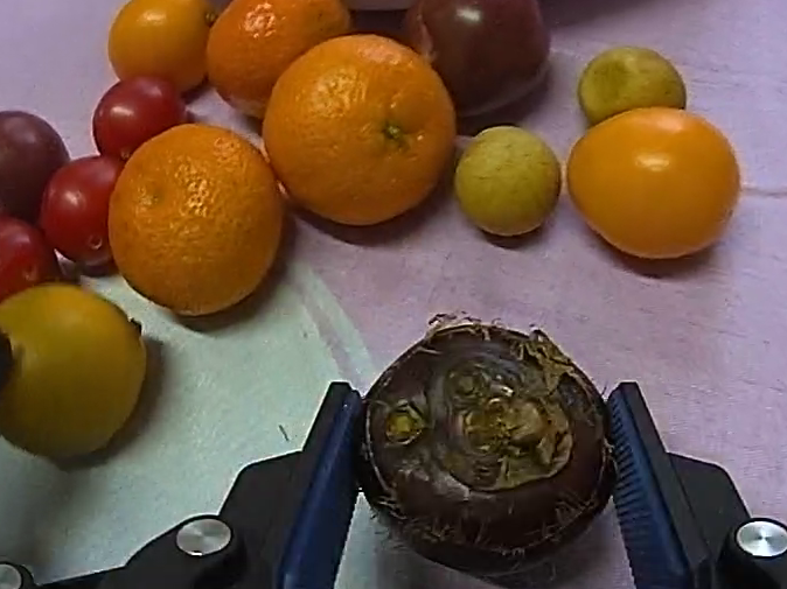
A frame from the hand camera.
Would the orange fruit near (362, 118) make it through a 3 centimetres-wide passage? Nope
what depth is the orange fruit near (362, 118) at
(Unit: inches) 6.1 inches
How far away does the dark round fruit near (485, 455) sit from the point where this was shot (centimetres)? 10.1 centimetres
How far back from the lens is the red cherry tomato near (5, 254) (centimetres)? 15.3 centimetres
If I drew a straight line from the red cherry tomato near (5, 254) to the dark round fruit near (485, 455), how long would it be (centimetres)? 13.4 centimetres
